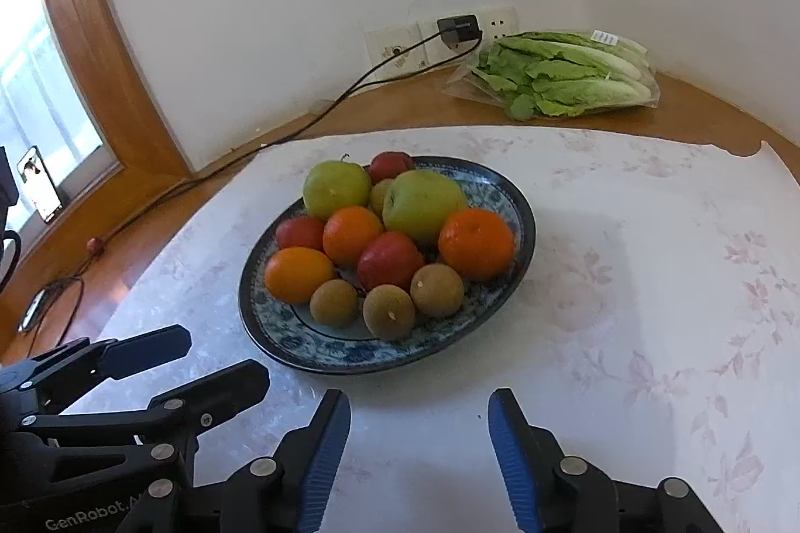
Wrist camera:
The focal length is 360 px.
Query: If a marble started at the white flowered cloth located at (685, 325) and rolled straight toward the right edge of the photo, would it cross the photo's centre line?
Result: no
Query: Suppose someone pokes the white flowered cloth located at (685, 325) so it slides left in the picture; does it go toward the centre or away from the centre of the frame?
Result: toward the centre
